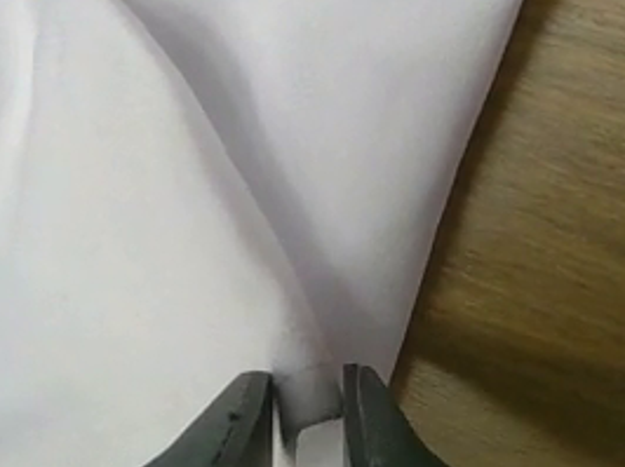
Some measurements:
Is the camera more than 20 centimeters away from point (203, 432)? (Y/N)
N
Where along the depth axis is the white cloth at (52, 120), counting from the camera? Tell me briefly.
The white cloth at (52, 120) appears at a camera distance of 18.3 centimeters.
What depth does the camera see point (384, 374) at? Tell me briefly.
Point (384, 374) lies at roughly 16.1 centimeters from the camera.
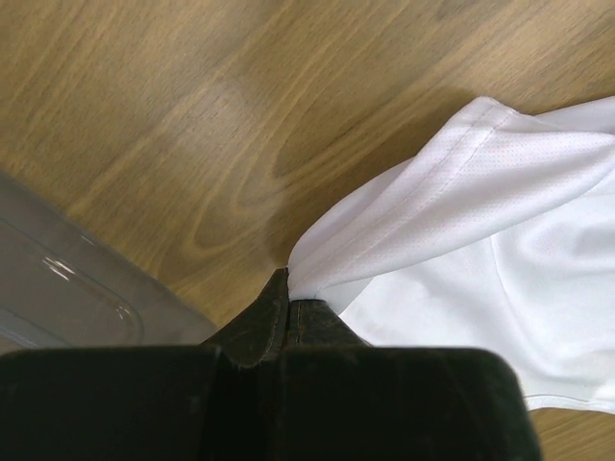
Is the camera more than 9 centimeters away from point (178, 87)? (Y/N)
Y
Where along the depth axis is the white shirt at (480, 191), counting from the camera? Tell me briefly.
The white shirt at (480, 191) appears at a camera distance of 15.0 centimeters.
What depth does the camera see point (458, 145) at? Tell me briefly.
Point (458, 145) lies at roughly 15.6 centimeters from the camera.
